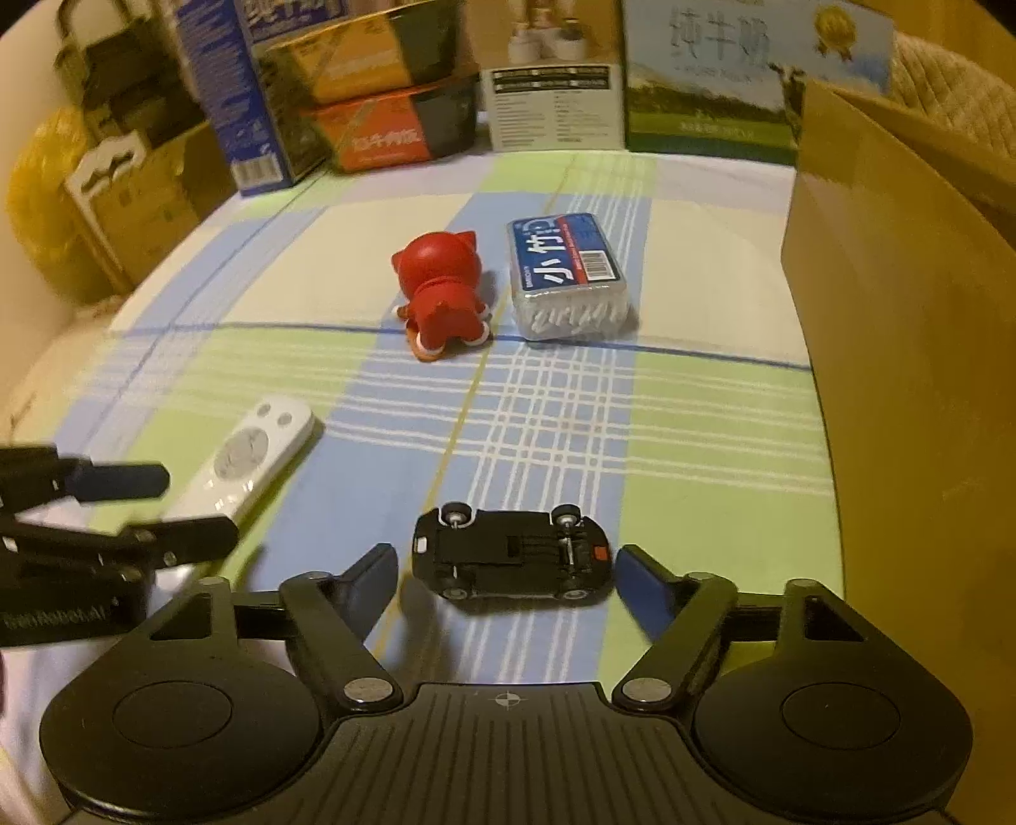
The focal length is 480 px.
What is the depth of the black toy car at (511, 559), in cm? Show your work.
Physical size ≈ 2.5 cm
Edge pixels: (511, 511), (511, 596)
Size in the image = 596 - 511 = 85 px
Distance from the camera = focal length · physical size / size in the image = 480 · 2.5 / 85 = 14.1 cm
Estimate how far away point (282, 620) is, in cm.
8.1
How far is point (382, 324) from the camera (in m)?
0.26
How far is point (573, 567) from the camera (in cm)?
13.7
